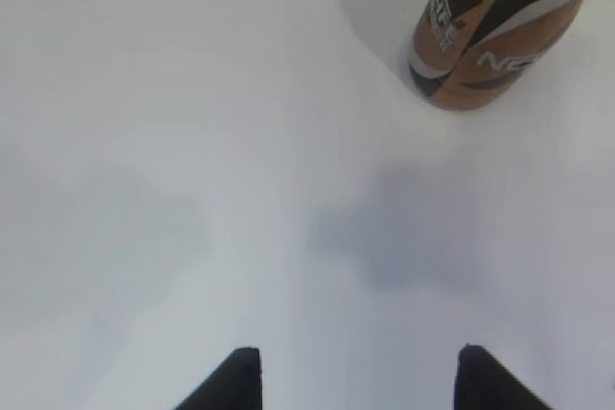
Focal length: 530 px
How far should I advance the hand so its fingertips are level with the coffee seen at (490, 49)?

5.5 inches

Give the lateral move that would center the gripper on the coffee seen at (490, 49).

Right: 2.2 inches

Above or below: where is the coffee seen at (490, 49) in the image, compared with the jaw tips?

Above

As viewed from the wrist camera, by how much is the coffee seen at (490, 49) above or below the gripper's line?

Up: 2.7 inches

